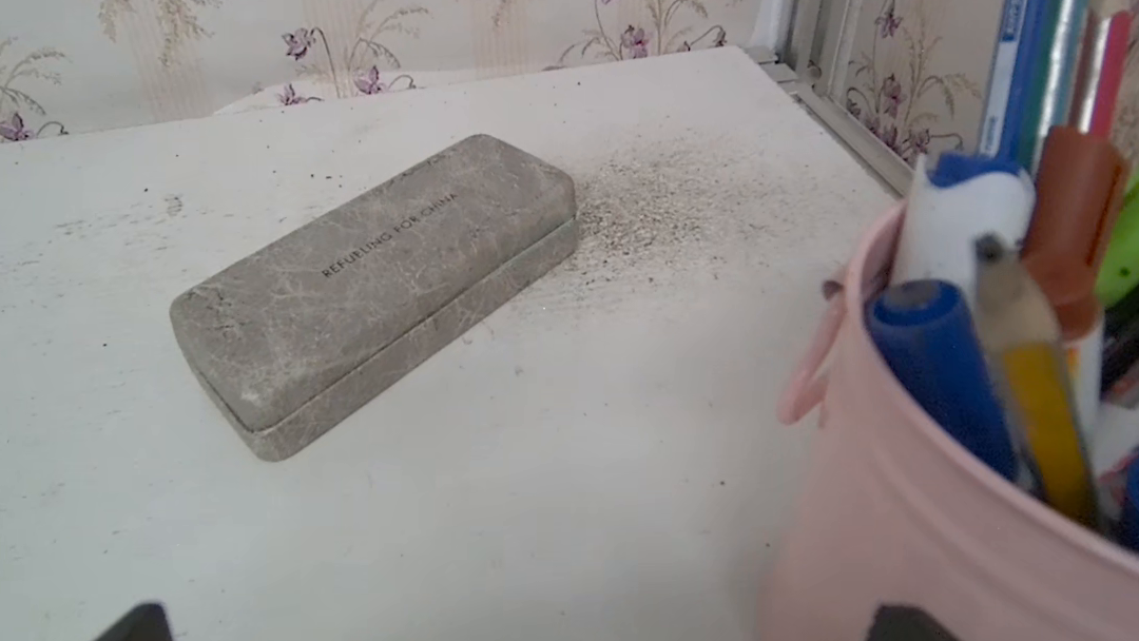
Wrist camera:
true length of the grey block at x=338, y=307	17 cm.
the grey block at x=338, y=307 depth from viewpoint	26 cm.
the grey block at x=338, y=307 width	7 cm.
